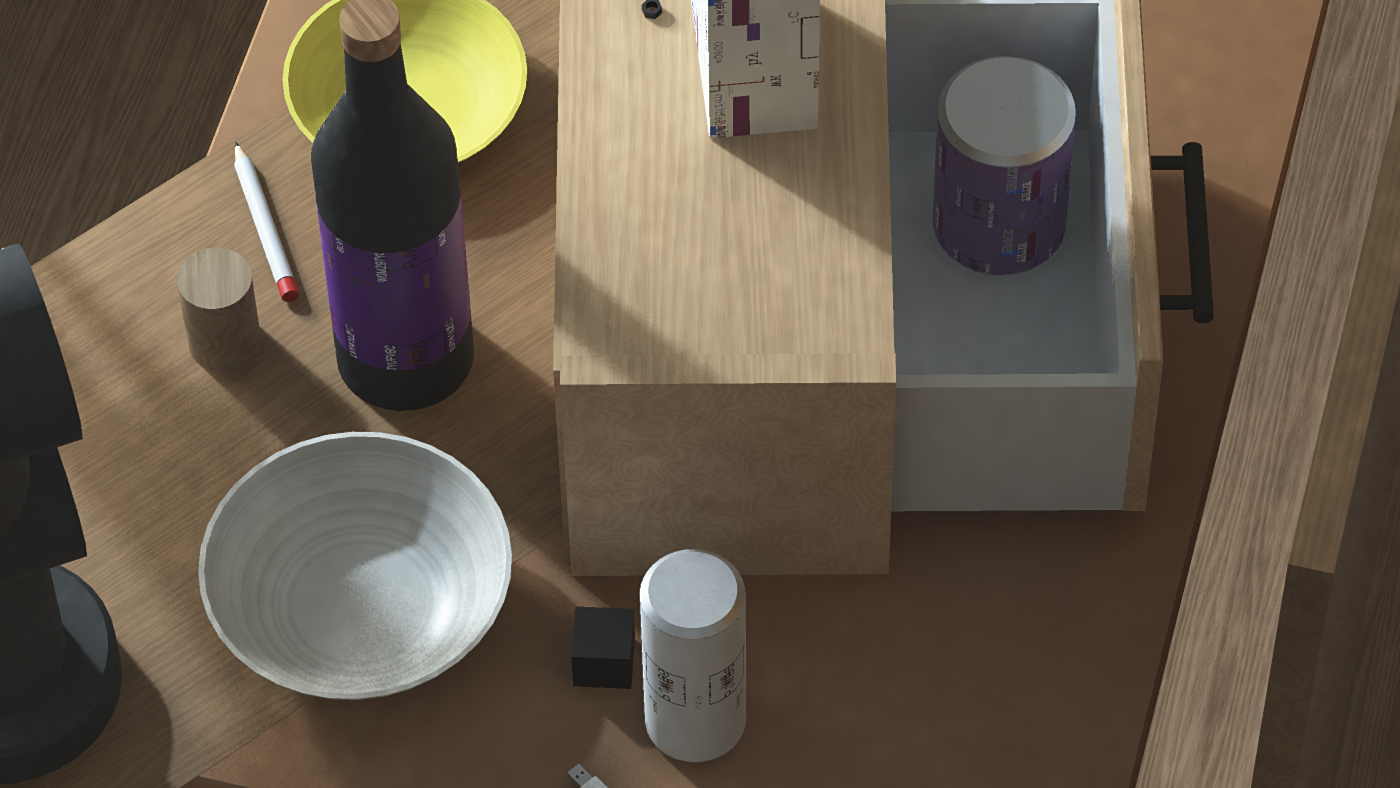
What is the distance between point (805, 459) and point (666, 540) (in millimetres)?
107

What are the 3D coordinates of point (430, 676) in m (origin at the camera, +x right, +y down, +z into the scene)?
(-0.140, 0.146, 2.600)

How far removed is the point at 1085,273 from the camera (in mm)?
2765

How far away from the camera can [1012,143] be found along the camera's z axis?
267.8 centimetres

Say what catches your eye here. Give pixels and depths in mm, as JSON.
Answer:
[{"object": "block", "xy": [603, 647], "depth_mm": 2624}, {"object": "can", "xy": [694, 655], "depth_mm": 2525}]

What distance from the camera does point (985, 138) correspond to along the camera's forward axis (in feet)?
8.792

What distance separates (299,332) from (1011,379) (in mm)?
426

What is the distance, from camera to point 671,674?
8.351ft

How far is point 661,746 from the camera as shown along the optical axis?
2615 mm

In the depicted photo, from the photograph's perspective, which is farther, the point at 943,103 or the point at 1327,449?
the point at 943,103

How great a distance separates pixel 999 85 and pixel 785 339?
0.239 metres

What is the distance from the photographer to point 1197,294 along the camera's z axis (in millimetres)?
2664

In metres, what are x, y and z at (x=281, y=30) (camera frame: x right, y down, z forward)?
(-0.241, -0.209, 2.890)

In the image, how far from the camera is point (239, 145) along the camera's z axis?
284.5cm

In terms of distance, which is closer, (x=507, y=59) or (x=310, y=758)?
(x=310, y=758)

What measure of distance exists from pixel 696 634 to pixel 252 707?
10.70 inches

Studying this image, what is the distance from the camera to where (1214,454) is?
2725 millimetres

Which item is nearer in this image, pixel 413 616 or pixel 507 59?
pixel 413 616
